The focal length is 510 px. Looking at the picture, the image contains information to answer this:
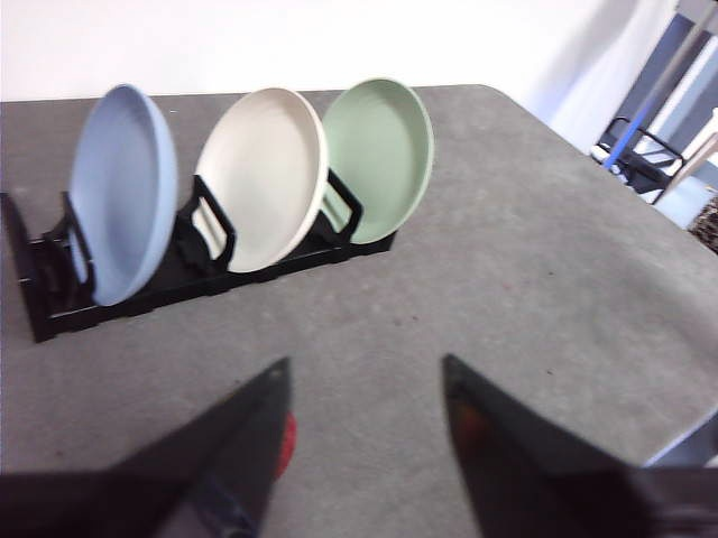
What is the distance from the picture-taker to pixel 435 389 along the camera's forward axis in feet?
1.726

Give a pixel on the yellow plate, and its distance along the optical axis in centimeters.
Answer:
(264, 173), 57.0 centimeters

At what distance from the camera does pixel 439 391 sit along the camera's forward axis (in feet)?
1.726

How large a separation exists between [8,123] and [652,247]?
0.965 metres

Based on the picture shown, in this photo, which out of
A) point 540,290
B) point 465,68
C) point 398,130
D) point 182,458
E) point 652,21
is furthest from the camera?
point 652,21

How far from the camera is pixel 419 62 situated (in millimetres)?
1057

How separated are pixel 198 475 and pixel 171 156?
0.381 metres

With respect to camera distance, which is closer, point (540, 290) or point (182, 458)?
point (182, 458)

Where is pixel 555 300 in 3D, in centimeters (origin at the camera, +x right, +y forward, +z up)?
(25.2, 68.4, -4.2)

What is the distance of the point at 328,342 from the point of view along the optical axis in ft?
1.759

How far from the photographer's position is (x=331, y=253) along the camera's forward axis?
617 mm

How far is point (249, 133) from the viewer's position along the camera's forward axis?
58.5cm

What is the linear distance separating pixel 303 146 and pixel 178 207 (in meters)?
0.198

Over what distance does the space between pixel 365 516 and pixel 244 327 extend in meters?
0.217

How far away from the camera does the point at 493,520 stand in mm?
99

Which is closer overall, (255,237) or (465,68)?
(255,237)

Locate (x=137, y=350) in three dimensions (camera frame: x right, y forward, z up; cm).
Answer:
(-21.4, 47.6, -7.5)

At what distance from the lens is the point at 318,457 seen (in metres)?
0.444
